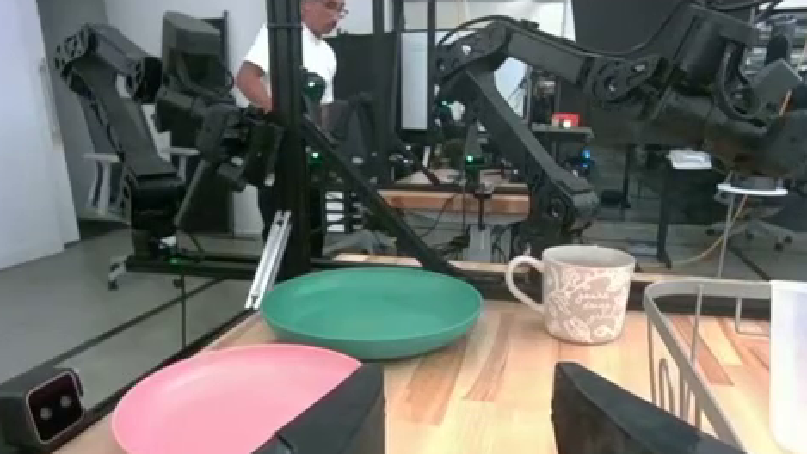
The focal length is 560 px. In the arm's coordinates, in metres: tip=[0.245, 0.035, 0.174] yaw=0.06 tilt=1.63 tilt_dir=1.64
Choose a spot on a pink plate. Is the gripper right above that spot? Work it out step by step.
Pink plate: at (207, 408)
Where the gripper would land: below the picture
Offset right in the picture ≈ -0.196 m
Offset up in the picture ≈ 0.313 m
Picture right, in the arm's axes = (cos(yaw), sin(yaw)) = (cos(0.06), sin(0.06)) = (0.998, 0.060)
Picture up, in the arm's axes = (-sin(yaw), cos(yaw)) = (-0.060, 0.998)
Move = offset right × picture right + offset up × picture up = -0.196 × (0.998, 0.060) + 0.313 × (-0.060, 0.998) = (-0.214, 0.301) m
Goal = tip + move = (0.245, 0.035) + (-0.214, 0.301) = (0.031, 0.336) m
Length of the move = √((-0.214)² + 0.301²) = 0.369 m
Lined up (within 0.02 m)? 0.369 ≥ 0.02, so no
